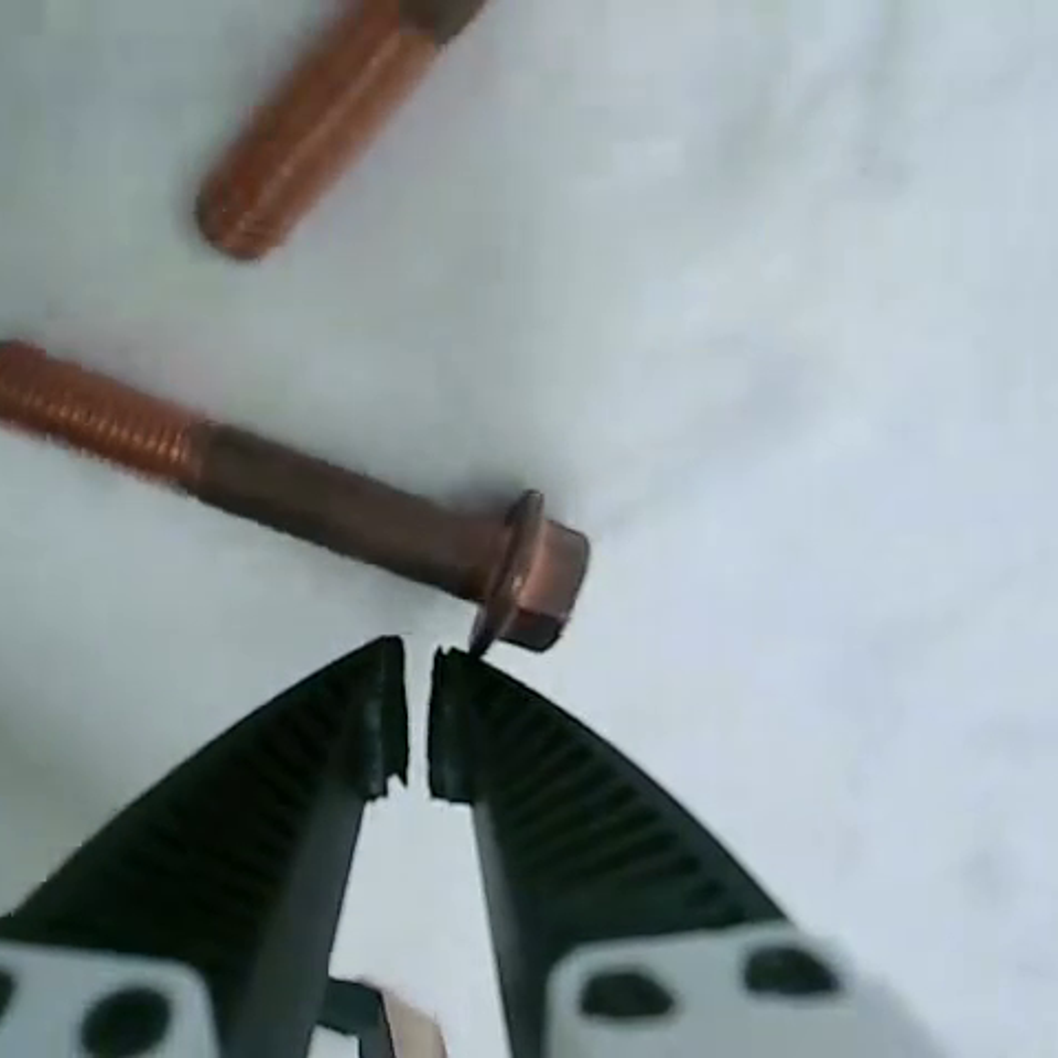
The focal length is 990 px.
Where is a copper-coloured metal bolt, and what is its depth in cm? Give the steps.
Pixel: (378, 54)
Edge pixels: (291, 73), (369, 141)
Apparent size = sqrt((369 - 291)^2 + (141 - 73)^2) = 103 px
Real size ≈ 1.1 cm
Distance = focal length * real size / apparent size = 990 * 1.1 / 103 = 10.6 cm
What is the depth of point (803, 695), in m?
0.143
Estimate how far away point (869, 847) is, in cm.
15.7
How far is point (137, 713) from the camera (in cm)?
15.7
